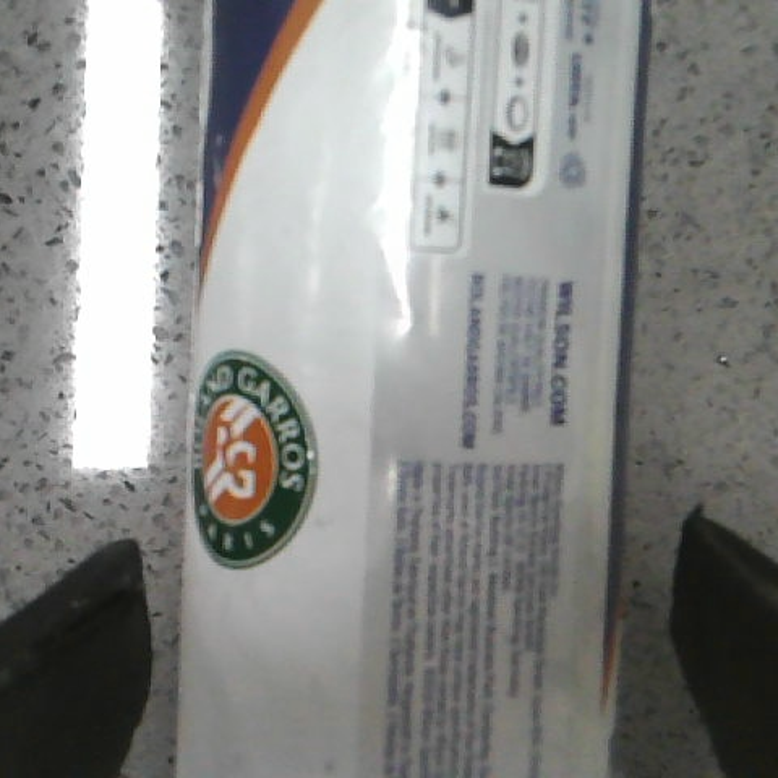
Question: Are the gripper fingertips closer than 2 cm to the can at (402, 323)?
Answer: No.

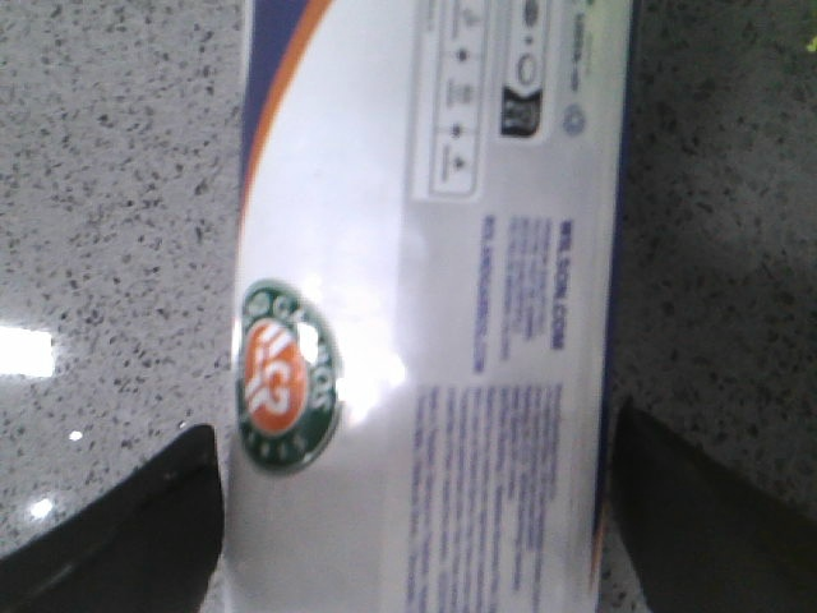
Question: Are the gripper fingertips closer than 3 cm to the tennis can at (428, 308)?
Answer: No.

